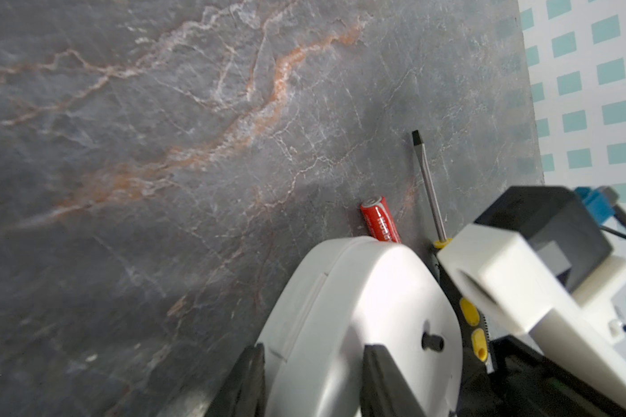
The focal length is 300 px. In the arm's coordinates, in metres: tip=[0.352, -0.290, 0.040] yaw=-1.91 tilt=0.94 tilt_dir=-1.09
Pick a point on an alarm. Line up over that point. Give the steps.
Alarm: pixel (359, 307)
Going straight down, the gripper lands at: (310, 366)
Error right in the picture ≈ 0.014 m
Error up in the picture ≈ 0.017 m
Picture right, in the arm's axes = (cos(yaw), sin(yaw)) = (cos(-1.91), sin(-1.91)) = (-0.333, -0.943)
Picture up, in the arm's axes = (-sin(yaw), cos(yaw)) = (0.943, -0.333)
Move = error right × picture right + error up × picture up = 0.014 × (-0.333, -0.943) + 0.017 × (0.943, -0.333) = (0.011, -0.019) m
New position = tip + move = (0.352, -0.290) + (0.011, -0.019) = (0.363, -0.309) m
Length of the move = √(0.011² + (-0.019)²) = 0.022 m
Lined up before the move (within 0.02 m)? 0.022 ≥ 0.02, so no
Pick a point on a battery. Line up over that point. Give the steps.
Battery: pixel (378, 224)
Going straight down, the gripper lands at: (310, 366)
Error right in the picture ≈ 0.064 m
Error up in the picture ≈ 0.046 m
Picture right, in the arm's axes = (cos(yaw), sin(yaw)) = (cos(-1.91), sin(-1.91)) = (-0.333, -0.943)
Picture up, in the arm's axes = (-sin(yaw), cos(yaw)) = (0.943, -0.333)
Move = error right × picture right + error up × picture up = 0.064 × (-0.333, -0.943) + 0.046 × (0.943, -0.333) = (0.022, -0.076) m
New position = tip + move = (0.352, -0.290) + (0.022, -0.076) = (0.374, -0.366) m
Length of the move = √(0.022² + (-0.076)²) = 0.079 m
Lined up before the move (within 0.02 m)? 0.079 ≥ 0.02, so no
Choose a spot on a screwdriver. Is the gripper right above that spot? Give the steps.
Screwdriver: pixel (430, 187)
Going straight down, the gripper lands at: (310, 366)
Error right in the picture ≈ 0.126 m
Error up in the picture ≈ 0.072 m
Picture right, in the arm's axes = (cos(yaw), sin(yaw)) = (cos(-1.91), sin(-1.91)) = (-0.333, -0.943)
Picture up, in the arm's axes = (-sin(yaw), cos(yaw)) = (0.943, -0.333)
Move = error right × picture right + error up × picture up = 0.126 × (-0.333, -0.943) + 0.072 × (0.943, -0.333) = (0.026, -0.143) m
New position = tip + move = (0.352, -0.290) + (0.026, -0.143) = (0.378, -0.433) m
Length of the move = √(0.026² + (-0.143)²) = 0.145 m
Lined up (within 0.02 m)? 0.145 ≥ 0.02, so no
